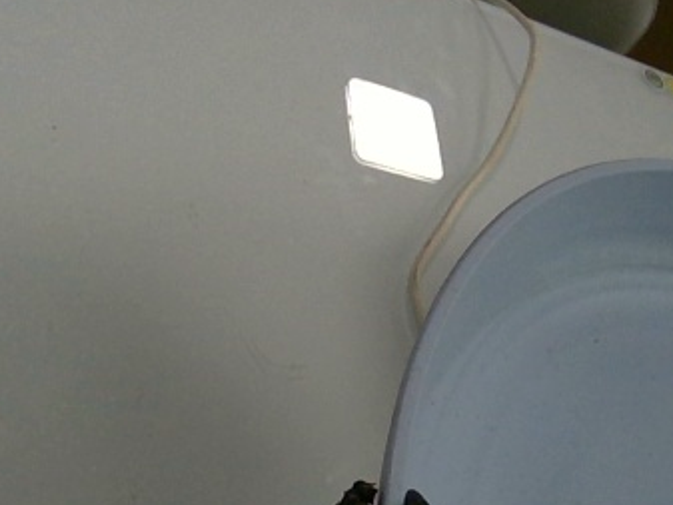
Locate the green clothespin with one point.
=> I can't find the green clothespin in this picture.
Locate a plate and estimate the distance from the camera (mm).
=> <648, 468>, 145mm
